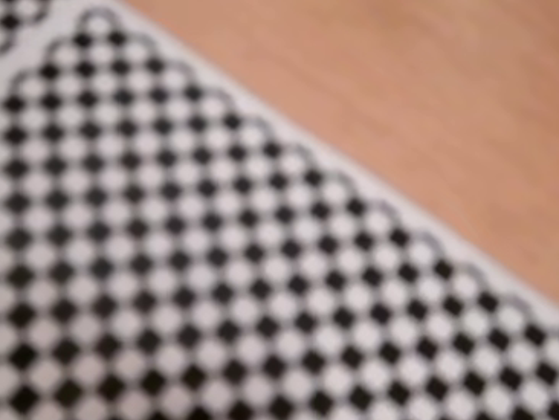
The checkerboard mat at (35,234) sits 5.0 in from the camera.
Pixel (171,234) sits 5.2 in from the camera.
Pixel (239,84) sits 5.9 in from the camera.
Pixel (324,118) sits 6.0 in from the camera.
